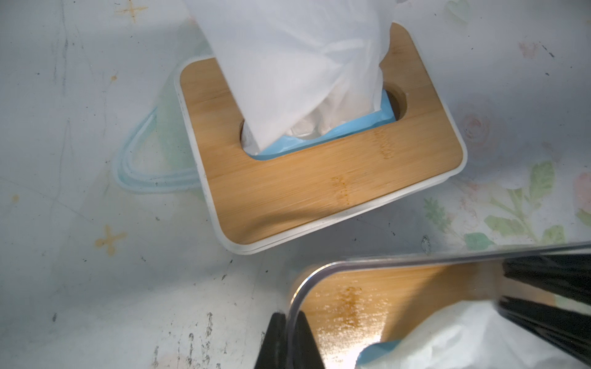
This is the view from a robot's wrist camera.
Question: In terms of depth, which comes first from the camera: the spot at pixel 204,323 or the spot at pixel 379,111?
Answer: spot at pixel 379,111

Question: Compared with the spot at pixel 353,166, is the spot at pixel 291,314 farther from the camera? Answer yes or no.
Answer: no

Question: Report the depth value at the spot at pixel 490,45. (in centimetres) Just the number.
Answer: 26.3

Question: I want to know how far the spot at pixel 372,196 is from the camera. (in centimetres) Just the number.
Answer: 12.8

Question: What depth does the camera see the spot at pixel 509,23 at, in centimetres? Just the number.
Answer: 27.4

